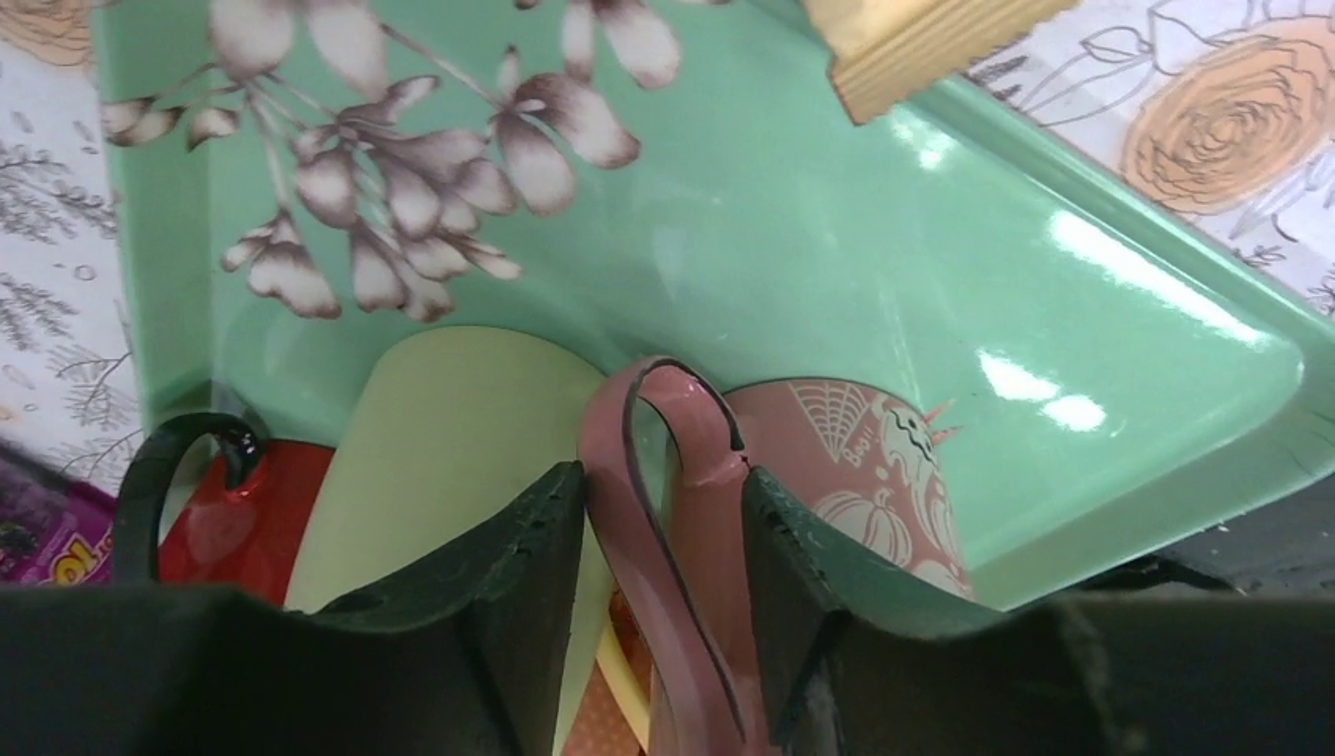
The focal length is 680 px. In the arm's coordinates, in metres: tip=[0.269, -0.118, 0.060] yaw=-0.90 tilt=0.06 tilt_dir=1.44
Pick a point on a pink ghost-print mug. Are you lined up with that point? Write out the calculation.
Pink ghost-print mug: at (841, 440)
Where the gripper would land: (660, 470)
Gap right in the image ≈ 0.044 m
Gap up in the image ≈ -0.015 m, ignoring height (the point only appears above the landing spot because of the viewpoint)
Image right, in the arm's axes = (cos(yaw), sin(yaw)) = (cos(-0.90), sin(-0.90)) = (0.622, -0.783)
Image up, in the arm's axes = (-sin(yaw), cos(yaw)) = (0.783, 0.622)
Move = gap right · image right + gap up · image up = 0.044 · (0.622, -0.783) + (-0.015) · (0.783, 0.622) = (0.016, -0.044) m
New position = tip + move = (0.269, -0.118) + (0.016, -0.044) = (0.285, -0.162) m
Distance to move = √(0.016² + (-0.044)²) = 0.047 m
Lined up (within 0.02 m)? 0.047 ≥ 0.02, so no
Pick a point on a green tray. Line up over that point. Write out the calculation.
Green tray: at (910, 255)
Where the gripper would land: (660, 470)
Gap right in the image ≈ 0.056 m
Gap up in the image ≈ 0.026 m
Image right, in the arm's axes = (cos(yaw), sin(yaw)) = (cos(-0.90), sin(-0.90)) = (0.622, -0.783)
Image up, in the arm's axes = (-sin(yaw), cos(yaw)) = (0.783, 0.622)
Move = gap right · image right + gap up · image up = 0.056 · (0.622, -0.783) + 0.026 · (0.783, 0.622) = (0.055, -0.028) m
New position = tip + move = (0.269, -0.118) + (0.055, -0.028) = (0.324, -0.146) m
Distance to move = √(0.055² + (-0.028)²) = 0.062 m
Lined up already (within 0.02 m)? 0.062 ≥ 0.02, so no
